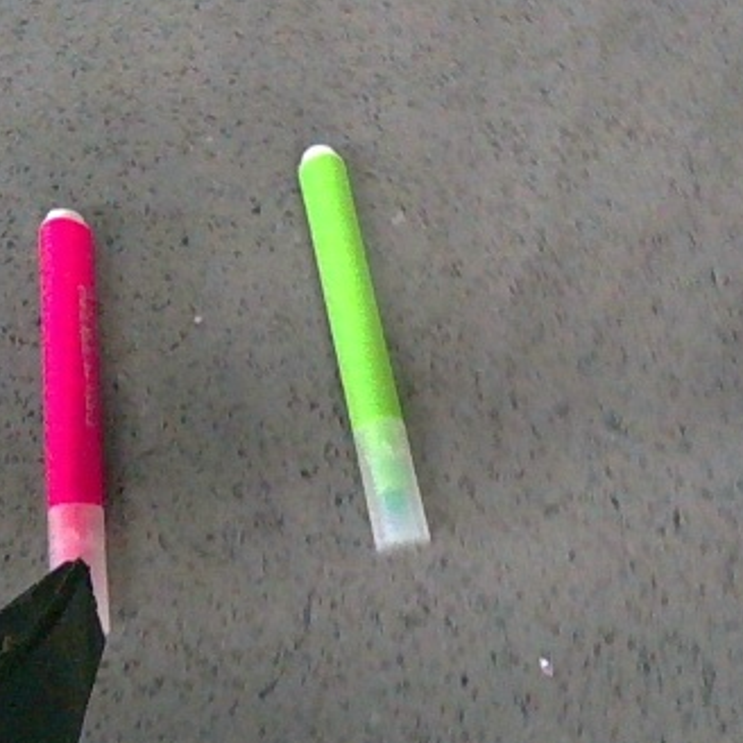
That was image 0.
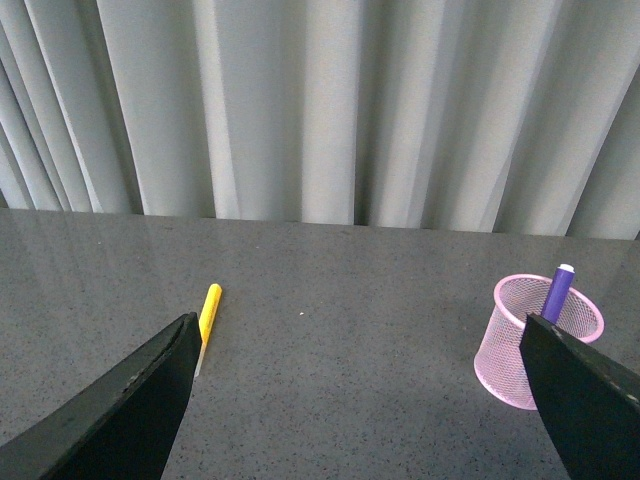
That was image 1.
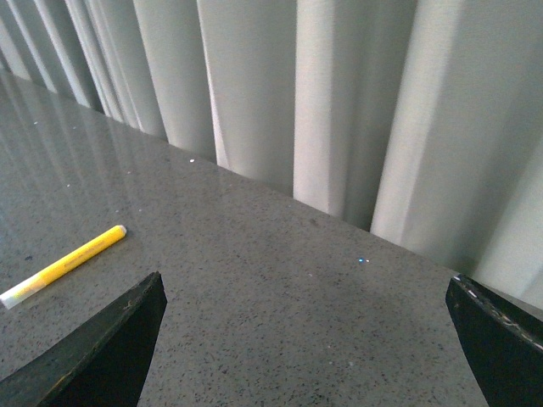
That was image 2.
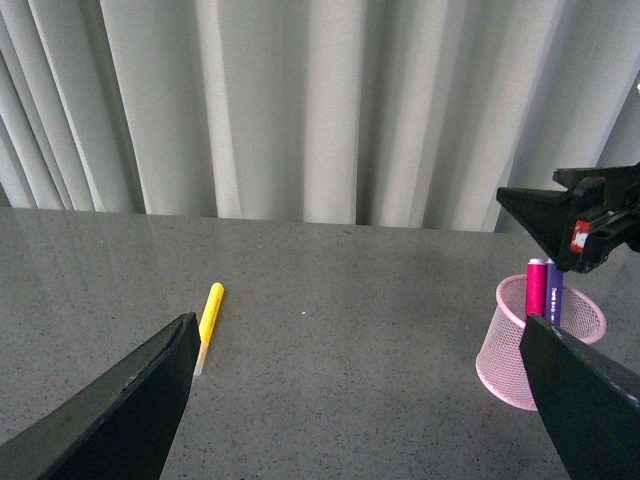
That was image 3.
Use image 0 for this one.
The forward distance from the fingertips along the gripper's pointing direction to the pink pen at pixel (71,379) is 0.149 meters.
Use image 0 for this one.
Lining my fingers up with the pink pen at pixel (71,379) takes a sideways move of 0.096 meters left.
